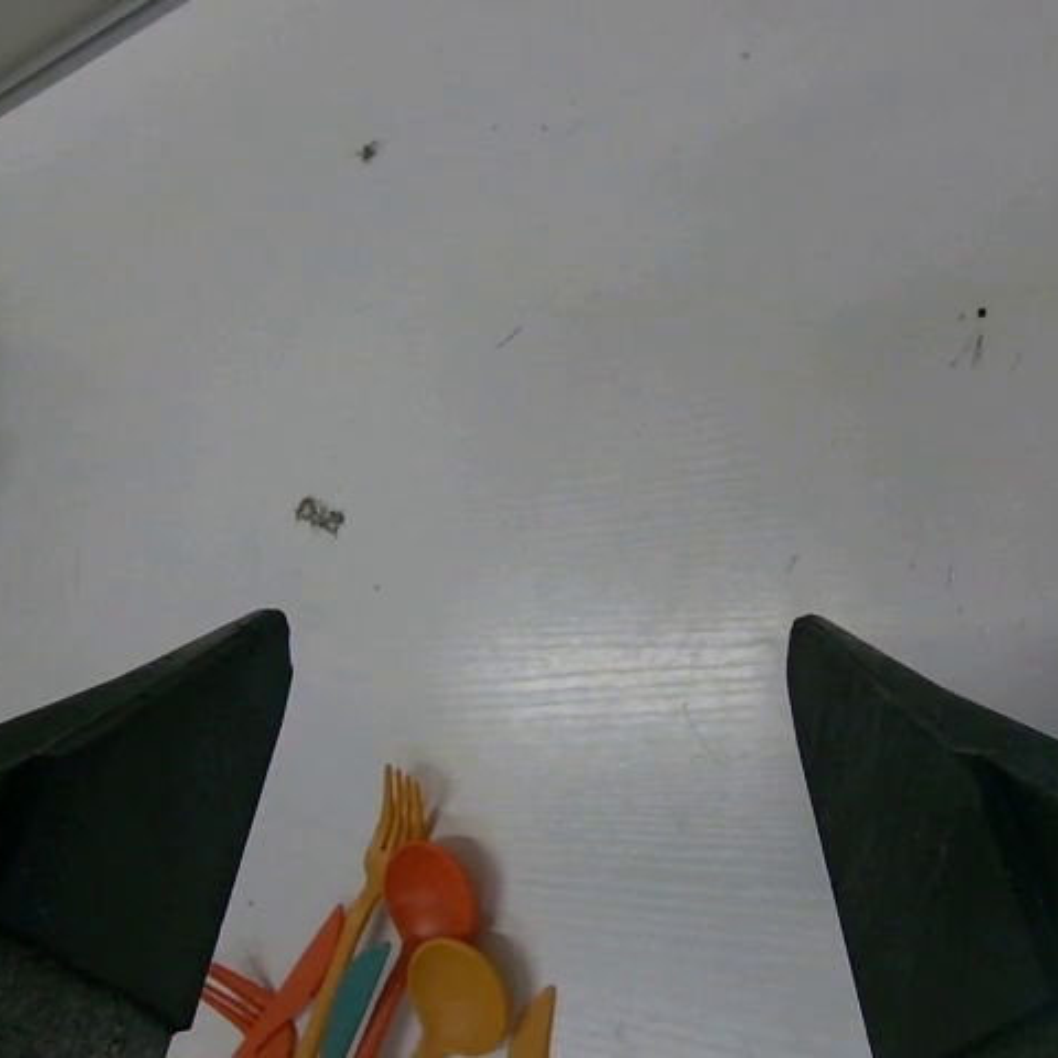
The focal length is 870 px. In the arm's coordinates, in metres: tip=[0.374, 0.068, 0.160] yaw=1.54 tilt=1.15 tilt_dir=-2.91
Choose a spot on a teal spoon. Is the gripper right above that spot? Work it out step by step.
Teal spoon: pixel (364, 970)
Spot straight below the gripper: (779, 667)
Error right in the picture ≈ -0.148 m
Error up in the picture ≈ -0.105 m
Picture right, in the arm's axes = (cos(yaw), sin(yaw)) = (cos(1.54), sin(1.54)) = (0.031, 1.000)
Picture up, in the arm's axes = (-sin(yaw), cos(yaw)) = (-1.000, 0.031)
Move = error right · picture right + error up · picture up = -0.148 · (0.031, 1.000) + (-0.105) · (-1.000, 0.031) = (0.100, -0.151) m
Goal = tip + move = (0.374, 0.068) + (0.100, -0.151) = (0.474, -0.083) m
Distance to move = √(0.100² + (-0.151)²) = 0.181 m
Lined up (within 0.02 m)? 0.181 ≥ 0.02, so no
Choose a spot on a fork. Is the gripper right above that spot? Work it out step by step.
Fork: pixel (404, 816)
Spot straight below the gripper: (779, 667)
Error right in the picture ≈ -0.143 m
Error up in the picture ≈ -0.052 m
Picture right, in the arm's axes = (cos(yaw), sin(yaw)) = (cos(1.54), sin(1.54)) = (0.031, 1.000)
Picture up, in the arm's axes = (-sin(yaw), cos(yaw)) = (-1.000, 0.031)
Move = error right · picture right + error up · picture up = -0.143 · (0.031, 1.000) + (-0.052) · (-1.000, 0.031) = (0.048, -0.145) m
Goal = tip + move = (0.374, 0.068) + (0.048, -0.145) = (0.422, -0.077) m
Distance to move = √(0.048² + (-0.145)²) = 0.153 m
Lined up (within 0.02 m)? 0.153 ≥ 0.02, so no
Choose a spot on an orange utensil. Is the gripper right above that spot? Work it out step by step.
Orange utensil: pixel (428, 893)
Spot straight below the gripper: (779, 667)
Error right in the picture ≈ -0.127 m
Error up in the picture ≈ -0.077 m
Picture right, in the arm's axes = (cos(yaw), sin(yaw)) = (cos(1.54), sin(1.54)) = (0.031, 1.000)
Picture up, in the arm's axes = (-sin(yaw), cos(yaw)) = (-1.000, 0.031)
Move = error right · picture right + error up · picture up = -0.127 · (0.031, 1.000) + (-0.077) · (-1.000, 0.031) = (0.073, -0.129) m
Goal = tip + move = (0.374, 0.068) + (0.073, -0.129) = (0.447, -0.061) m
Distance to move = √(0.073² + (-0.129)²) = 0.148 m
Lined up (within 0.02 m)? 0.148 ≥ 0.02, so no
